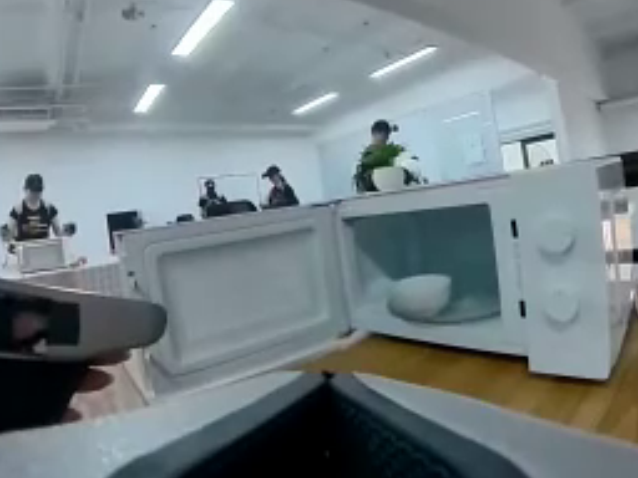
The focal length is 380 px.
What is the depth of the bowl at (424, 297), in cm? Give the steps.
Physical size ≈ 10.2 cm
Opposite edges: (387, 297), (449, 297)
Size in pixels = 449 - 387 = 62 px
Distance from the camera = focal length * physical size / size in pixels = 380 * 10.2 / 62 = 62.5 cm
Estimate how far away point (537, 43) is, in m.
3.472
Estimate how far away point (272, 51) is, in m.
4.897
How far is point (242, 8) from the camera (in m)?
3.900
